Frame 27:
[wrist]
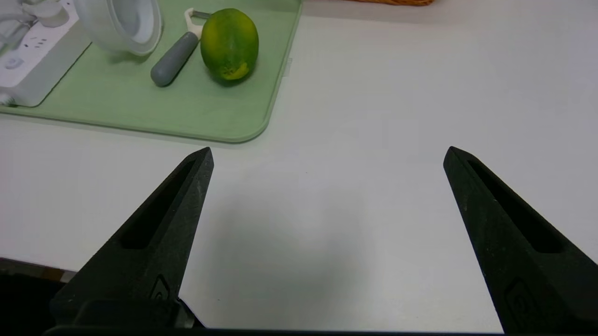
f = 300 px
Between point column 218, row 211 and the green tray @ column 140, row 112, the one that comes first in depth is point column 218, row 211.
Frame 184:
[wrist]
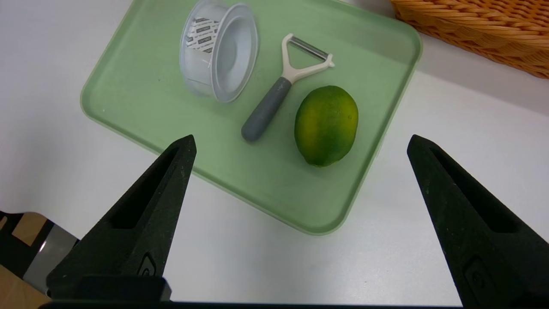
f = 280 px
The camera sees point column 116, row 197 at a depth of 0.354 m.
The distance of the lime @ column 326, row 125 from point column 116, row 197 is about 0.280 m.
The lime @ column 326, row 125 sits 0.264 m from the camera.
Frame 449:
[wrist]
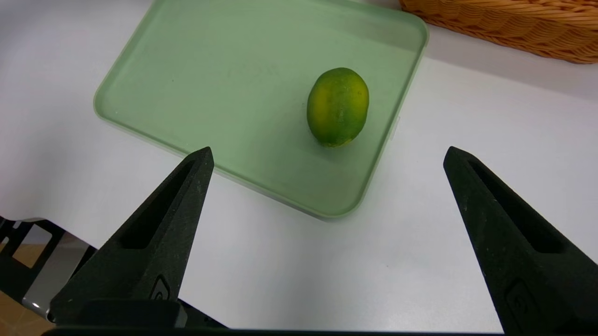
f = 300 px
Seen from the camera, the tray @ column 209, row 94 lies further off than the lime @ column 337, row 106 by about 0.100 m.
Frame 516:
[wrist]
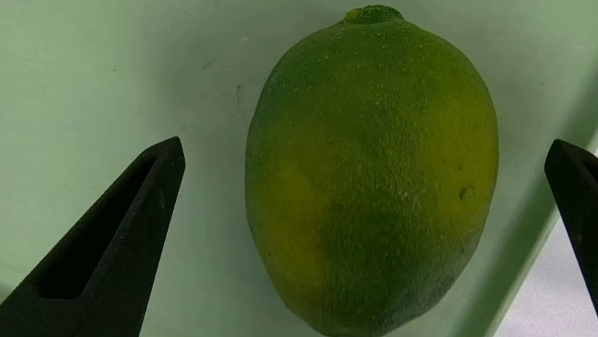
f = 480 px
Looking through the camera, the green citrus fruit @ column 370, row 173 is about 0.095 m away.
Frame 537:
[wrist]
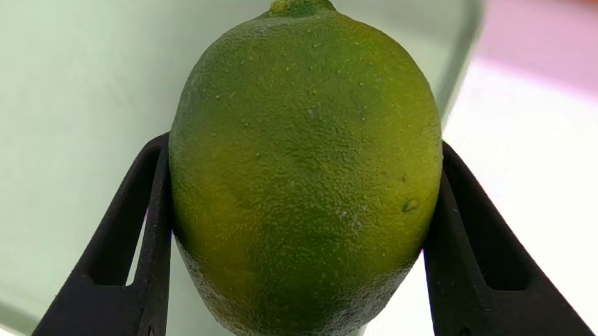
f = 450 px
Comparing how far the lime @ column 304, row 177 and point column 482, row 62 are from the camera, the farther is point column 482, row 62.
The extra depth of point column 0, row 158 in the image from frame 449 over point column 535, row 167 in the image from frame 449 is 0.108 m.
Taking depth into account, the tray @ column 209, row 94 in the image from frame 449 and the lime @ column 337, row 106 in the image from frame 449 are 0.187 m apart.
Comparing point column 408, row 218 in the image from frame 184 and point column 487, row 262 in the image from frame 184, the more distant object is point column 408, row 218 in the image from frame 184.
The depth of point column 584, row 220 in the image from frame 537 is 0.242 m.
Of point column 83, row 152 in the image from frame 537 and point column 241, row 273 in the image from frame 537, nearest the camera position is point column 241, row 273 in the image from frame 537.
